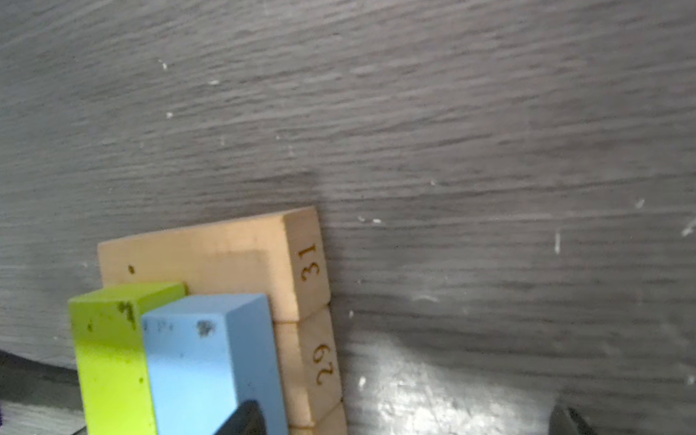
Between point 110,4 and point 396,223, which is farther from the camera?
point 110,4

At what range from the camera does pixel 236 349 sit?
0.349 feet

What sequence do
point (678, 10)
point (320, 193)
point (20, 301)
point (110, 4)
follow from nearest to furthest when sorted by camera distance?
point (678, 10) < point (320, 193) < point (110, 4) < point (20, 301)

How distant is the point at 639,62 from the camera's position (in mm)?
75

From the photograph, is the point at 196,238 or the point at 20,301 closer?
the point at 196,238

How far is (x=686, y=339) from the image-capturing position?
0.257ft

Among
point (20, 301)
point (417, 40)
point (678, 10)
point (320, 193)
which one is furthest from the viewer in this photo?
point (20, 301)

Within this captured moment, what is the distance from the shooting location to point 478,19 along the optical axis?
0.294 ft

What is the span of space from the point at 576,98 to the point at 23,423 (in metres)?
0.252

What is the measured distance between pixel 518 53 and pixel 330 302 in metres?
0.076

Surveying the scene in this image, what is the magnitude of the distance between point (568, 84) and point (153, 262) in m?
0.119

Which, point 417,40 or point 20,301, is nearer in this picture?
point 417,40

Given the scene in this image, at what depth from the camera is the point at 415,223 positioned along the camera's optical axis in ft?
0.347

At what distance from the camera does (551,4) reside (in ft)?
0.267

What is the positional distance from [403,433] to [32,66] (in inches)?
7.12

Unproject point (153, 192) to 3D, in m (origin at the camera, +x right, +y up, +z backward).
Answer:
(-0.062, 0.009, -0.154)

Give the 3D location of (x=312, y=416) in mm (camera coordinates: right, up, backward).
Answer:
(-8, -45, -115)

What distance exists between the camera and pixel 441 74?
0.316 feet

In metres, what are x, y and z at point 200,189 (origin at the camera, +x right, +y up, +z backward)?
(-0.044, 0.009, -0.143)

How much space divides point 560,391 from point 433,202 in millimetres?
48

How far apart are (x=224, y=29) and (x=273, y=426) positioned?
0.327ft

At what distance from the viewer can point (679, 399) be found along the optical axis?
0.265 ft

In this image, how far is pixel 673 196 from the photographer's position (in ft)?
0.248
